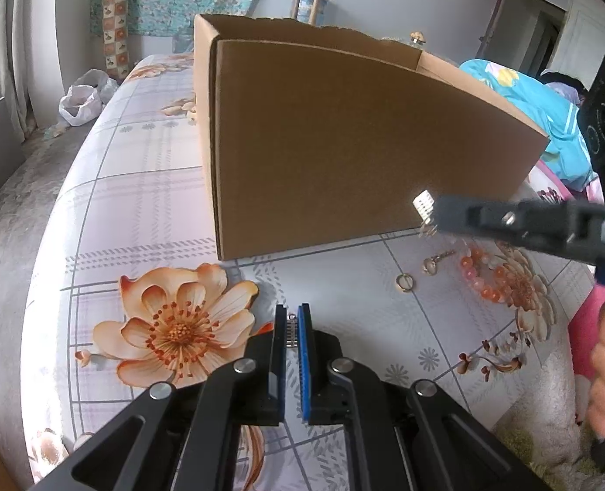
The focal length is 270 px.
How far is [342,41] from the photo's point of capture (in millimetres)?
244

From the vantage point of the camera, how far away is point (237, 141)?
0.292 feet

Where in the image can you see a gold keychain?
(432, 262)

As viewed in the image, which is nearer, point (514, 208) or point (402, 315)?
point (514, 208)

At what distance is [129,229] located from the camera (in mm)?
141

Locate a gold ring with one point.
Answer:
[405,282]

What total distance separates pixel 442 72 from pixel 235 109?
1.076ft

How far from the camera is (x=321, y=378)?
0.249ft

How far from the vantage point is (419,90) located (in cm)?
8.9

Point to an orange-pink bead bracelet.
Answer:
(484, 270)

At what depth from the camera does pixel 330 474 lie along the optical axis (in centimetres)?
8.7

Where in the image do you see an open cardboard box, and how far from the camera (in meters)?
(357, 140), 0.105 meters

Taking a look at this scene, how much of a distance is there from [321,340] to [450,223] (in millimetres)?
80

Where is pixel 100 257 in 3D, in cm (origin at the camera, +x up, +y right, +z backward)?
(-0.6, -11.7, -12.4)

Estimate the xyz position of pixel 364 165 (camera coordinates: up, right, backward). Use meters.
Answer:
(0.037, 0.029, -0.119)

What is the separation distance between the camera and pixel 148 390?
0.199 ft

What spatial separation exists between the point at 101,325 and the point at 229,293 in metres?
0.071

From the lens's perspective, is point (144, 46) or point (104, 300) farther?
point (144, 46)

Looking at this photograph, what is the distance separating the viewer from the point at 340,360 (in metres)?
0.081

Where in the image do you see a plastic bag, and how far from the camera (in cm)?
(83, 100), 92.9 cm

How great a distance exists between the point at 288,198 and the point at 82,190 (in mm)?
165

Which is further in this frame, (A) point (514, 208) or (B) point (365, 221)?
(B) point (365, 221)
